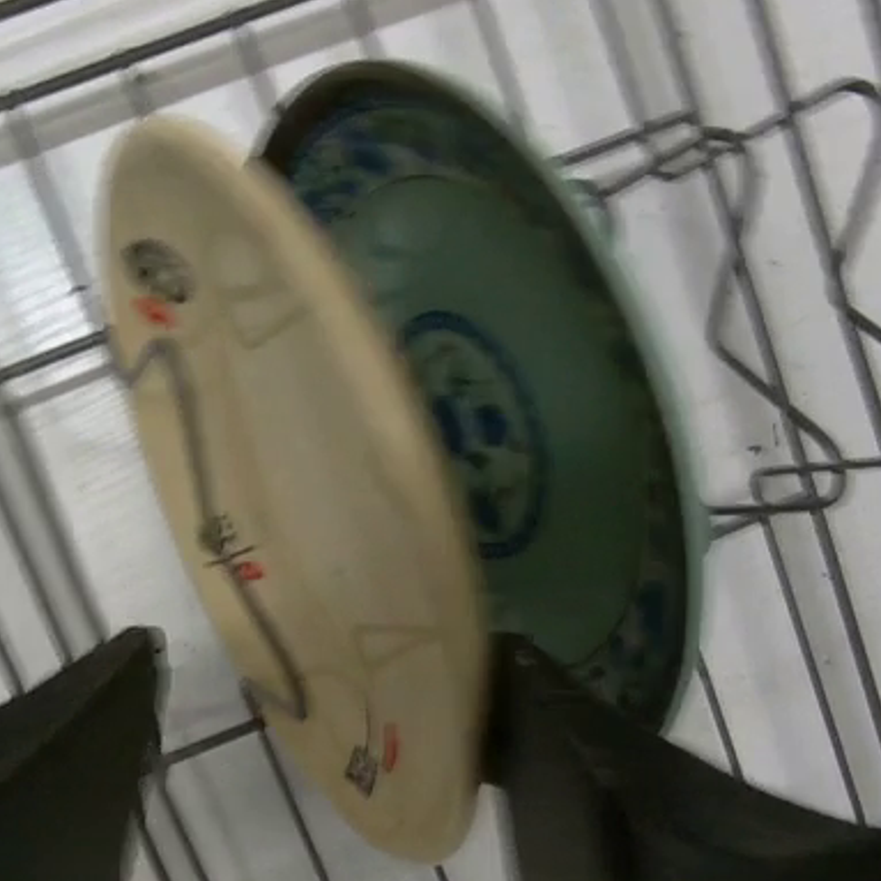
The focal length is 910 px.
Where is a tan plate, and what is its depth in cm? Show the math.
Position in the image: (309, 498)
Edges: (158, 118), (450, 849)
Span in the image = √((450 − 158)² + (849 − 118)²) = 787 px
Real span ≈ 13.3 cm
Depth = focal length × real span / span in the image = 910 × 13.3 / 787 = 15.4 cm
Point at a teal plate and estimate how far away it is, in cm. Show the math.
Position in the image: (493, 279)
Edges: (366, 62), (682, 691)
Span in the image = √((682 − 366)² + (691 − 62)²) = 704 px
Real span ≈ 11.4 cm
Depth = focal length × real span / span in the image = 910 × 11.4 / 704 = 14.7 cm
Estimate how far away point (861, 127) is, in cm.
26.5
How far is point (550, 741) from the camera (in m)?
0.099
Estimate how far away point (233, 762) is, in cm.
26.8
